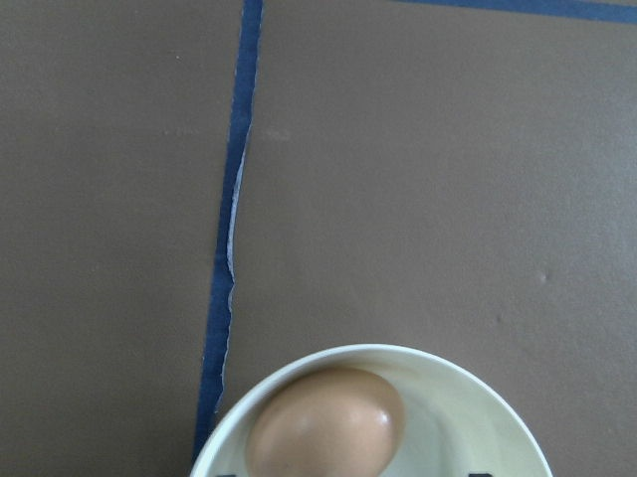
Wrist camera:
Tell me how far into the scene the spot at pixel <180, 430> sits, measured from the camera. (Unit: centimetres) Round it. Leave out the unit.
19
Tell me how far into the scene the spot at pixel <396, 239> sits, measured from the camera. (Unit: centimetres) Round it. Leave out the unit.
21
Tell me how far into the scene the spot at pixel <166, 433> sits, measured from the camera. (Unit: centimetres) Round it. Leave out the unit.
19
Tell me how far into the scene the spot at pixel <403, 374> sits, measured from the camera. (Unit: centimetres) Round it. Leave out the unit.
18
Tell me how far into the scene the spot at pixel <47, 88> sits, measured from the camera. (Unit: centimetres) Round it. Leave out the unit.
21
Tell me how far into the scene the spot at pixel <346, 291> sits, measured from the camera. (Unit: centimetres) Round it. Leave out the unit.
20
